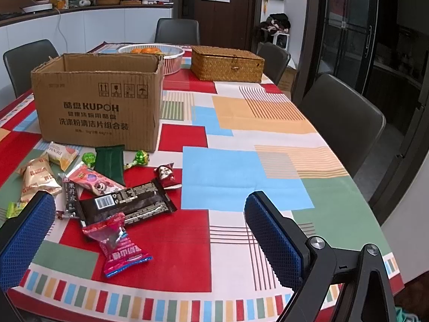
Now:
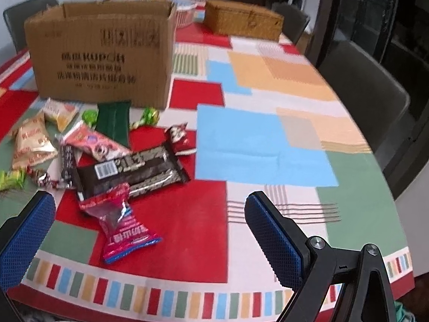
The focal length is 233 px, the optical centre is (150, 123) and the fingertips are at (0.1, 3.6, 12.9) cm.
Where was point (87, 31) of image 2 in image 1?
[87, 84]
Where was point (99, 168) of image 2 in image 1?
[99, 200]
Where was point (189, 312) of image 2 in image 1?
[179, 317]
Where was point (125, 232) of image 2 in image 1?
[122, 251]
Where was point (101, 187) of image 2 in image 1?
[101, 216]
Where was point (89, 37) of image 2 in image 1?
[88, 89]
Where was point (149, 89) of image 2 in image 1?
[140, 135]
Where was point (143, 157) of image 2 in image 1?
[136, 192]
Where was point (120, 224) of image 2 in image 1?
[118, 244]
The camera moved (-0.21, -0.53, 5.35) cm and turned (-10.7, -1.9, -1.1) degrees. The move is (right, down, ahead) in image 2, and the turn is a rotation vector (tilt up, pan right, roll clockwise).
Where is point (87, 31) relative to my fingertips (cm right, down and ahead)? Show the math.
Match in image 1: (87, 84)
Lens distortion: too large to triangulate
Estimated depth ~ 30.2 cm
Right of the camera ~ -8.8 cm
Down from the camera ~ -12.9 cm
Offset = (right, down, depth) - fingertips = (-8.8, -12.9, 30.2) - (0.1, 3.6, 12.9) = (-8.9, -16.5, 17.3) cm
Between the fingers? no
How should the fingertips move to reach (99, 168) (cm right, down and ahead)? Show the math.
Match in image 1: (99, 200)
Lens distortion: too large to triangulate
Estimated depth ~ 25.7 cm
Right of the camera ~ -5.7 cm
Down from the camera ~ 5.1 cm
Offset = (right, down, depth) - fingertips = (-5.7, 5.1, 25.7) - (0.1, 3.6, 12.9) = (-5.8, 1.5, 12.8) cm
Between the fingers? no
